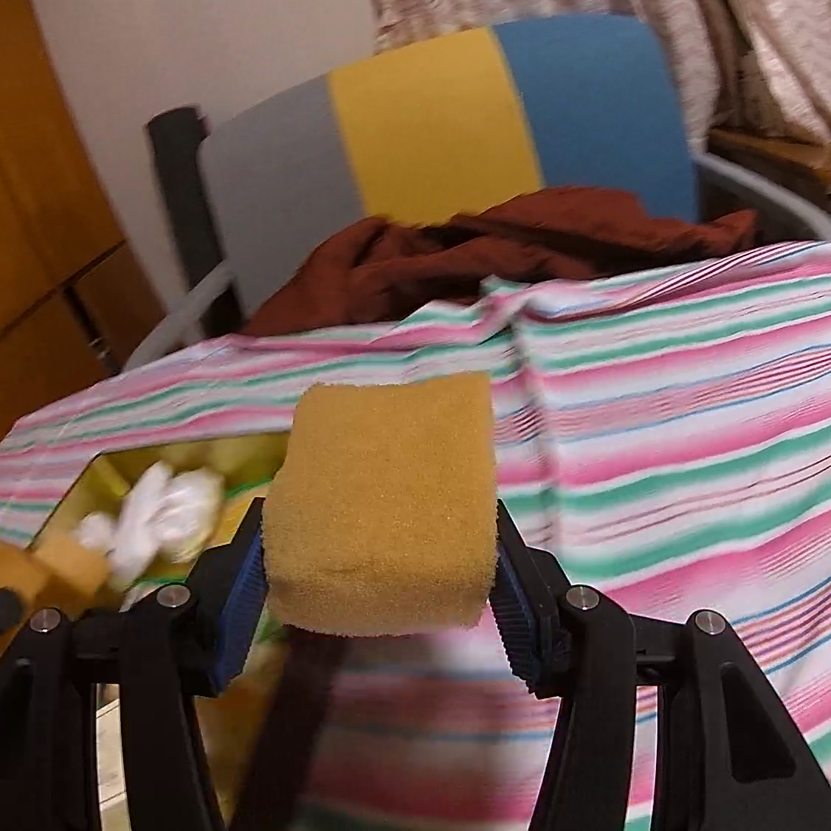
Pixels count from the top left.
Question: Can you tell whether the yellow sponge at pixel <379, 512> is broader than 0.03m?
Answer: Yes.

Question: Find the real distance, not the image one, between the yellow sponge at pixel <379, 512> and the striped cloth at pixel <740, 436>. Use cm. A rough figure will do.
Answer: Around 26cm, point to point.

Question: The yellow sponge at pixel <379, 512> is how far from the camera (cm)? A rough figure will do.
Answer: Maybe 10cm.

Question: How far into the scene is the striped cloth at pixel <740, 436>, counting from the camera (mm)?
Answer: It's 217mm away.

